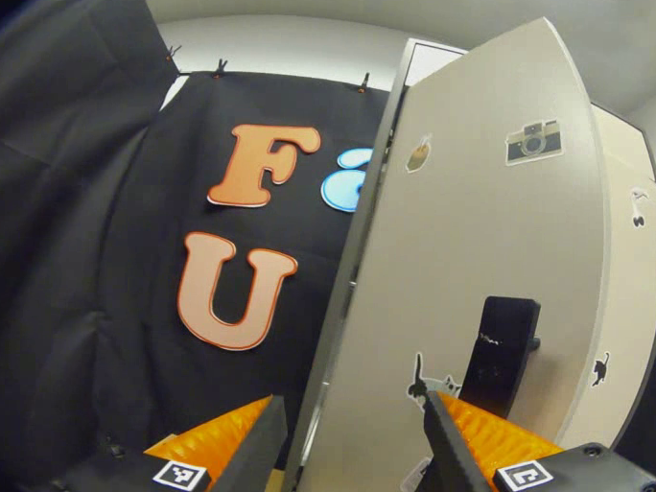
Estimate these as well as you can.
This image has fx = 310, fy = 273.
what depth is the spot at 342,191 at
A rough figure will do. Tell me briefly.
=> I'd say 75cm.
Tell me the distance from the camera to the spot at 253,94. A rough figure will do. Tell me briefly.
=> Roughly 84cm.
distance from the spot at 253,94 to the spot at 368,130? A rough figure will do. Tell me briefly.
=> I'd say 39cm.
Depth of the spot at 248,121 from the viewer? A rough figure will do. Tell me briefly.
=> 81cm or so.
